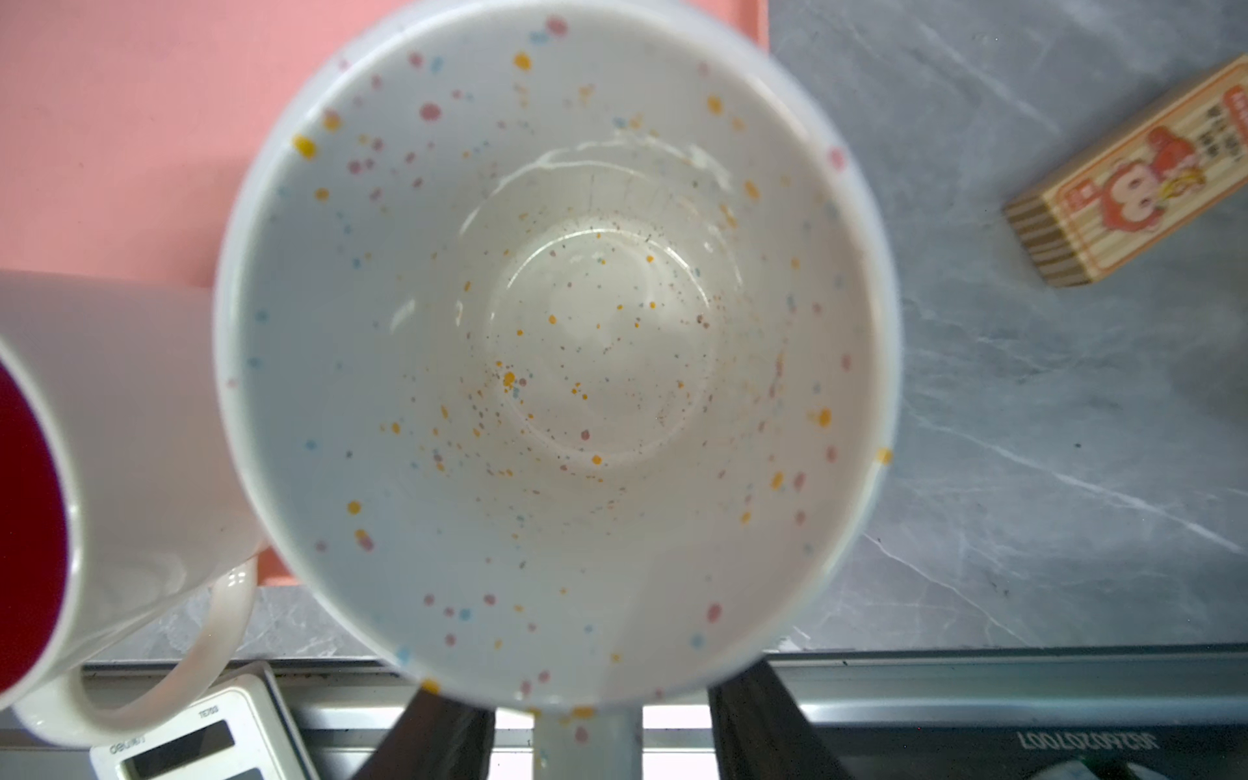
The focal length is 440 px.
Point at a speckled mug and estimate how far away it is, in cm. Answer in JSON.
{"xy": [561, 329], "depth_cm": 14.1}
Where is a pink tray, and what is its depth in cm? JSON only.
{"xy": [145, 93], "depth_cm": 15.3}
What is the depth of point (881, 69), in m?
0.137
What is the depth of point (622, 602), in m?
0.076
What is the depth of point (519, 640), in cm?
6.8
